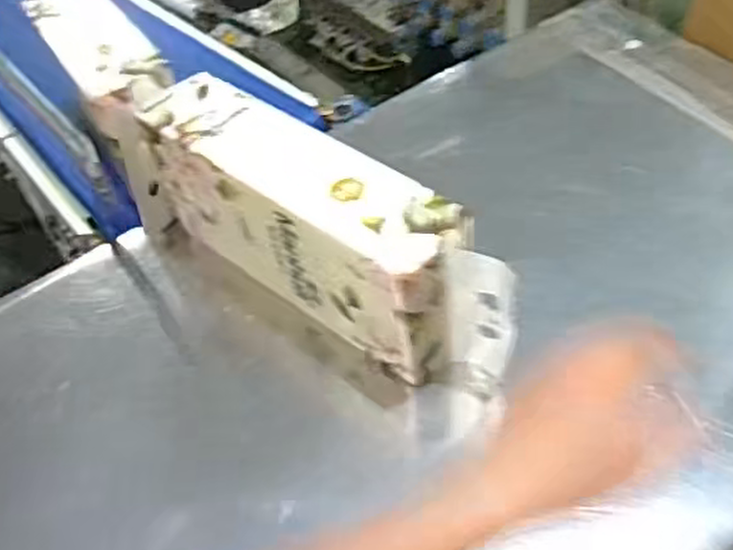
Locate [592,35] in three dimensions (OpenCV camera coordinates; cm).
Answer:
(29.6, -31.3, 99.4)

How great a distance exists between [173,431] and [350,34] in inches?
61.96

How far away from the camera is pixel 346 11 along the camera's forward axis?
6.624 ft

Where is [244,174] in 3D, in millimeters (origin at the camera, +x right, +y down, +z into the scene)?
(-105, -87, 664)

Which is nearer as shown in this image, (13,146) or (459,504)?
(459,504)

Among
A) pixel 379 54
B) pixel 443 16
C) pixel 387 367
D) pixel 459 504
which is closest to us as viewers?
pixel 459 504

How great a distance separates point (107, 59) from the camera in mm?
789

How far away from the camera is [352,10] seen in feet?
6.498

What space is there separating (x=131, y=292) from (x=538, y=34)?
0.632 meters

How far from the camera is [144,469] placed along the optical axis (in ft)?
2.203

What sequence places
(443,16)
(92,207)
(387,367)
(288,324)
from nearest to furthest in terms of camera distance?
(387,367), (288,324), (92,207), (443,16)

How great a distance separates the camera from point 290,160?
0.676m

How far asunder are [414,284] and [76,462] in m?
0.346

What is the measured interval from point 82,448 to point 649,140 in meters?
0.692

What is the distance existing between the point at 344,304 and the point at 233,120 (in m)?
0.202

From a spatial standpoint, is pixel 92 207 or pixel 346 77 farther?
pixel 346 77

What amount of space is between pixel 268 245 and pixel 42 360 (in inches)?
9.83

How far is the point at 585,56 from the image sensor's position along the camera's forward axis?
3.218ft

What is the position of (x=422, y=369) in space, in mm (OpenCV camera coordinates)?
(50, 84, 682)

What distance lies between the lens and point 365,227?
618mm

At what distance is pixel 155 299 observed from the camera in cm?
78.5

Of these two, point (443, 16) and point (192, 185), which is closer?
point (192, 185)

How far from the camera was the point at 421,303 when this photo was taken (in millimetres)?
622
